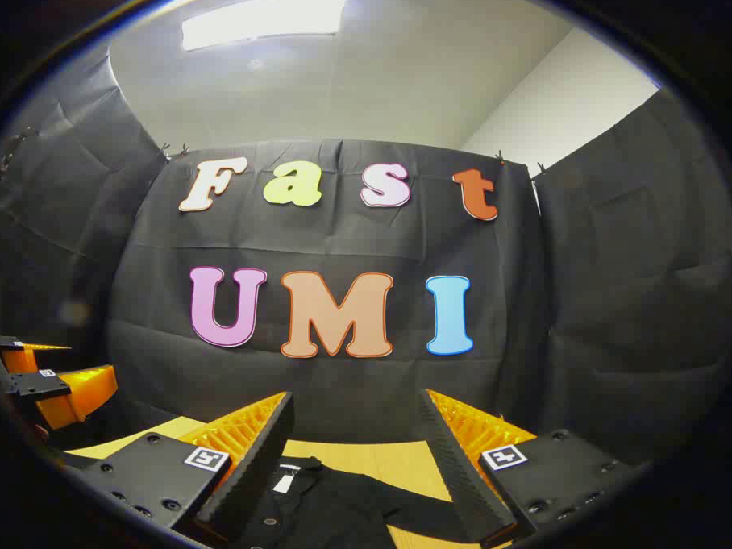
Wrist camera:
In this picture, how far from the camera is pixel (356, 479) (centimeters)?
Depth: 46.3 centimeters.
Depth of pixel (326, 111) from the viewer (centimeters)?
Somewhere near 189.8 centimeters.
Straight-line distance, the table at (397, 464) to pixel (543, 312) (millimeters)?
Around 872 millimeters, point to point.
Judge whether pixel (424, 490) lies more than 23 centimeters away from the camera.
yes
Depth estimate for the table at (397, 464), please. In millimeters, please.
Roughly 555 millimeters.
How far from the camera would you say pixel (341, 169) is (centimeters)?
It's roughly 101.4 centimeters from the lens.
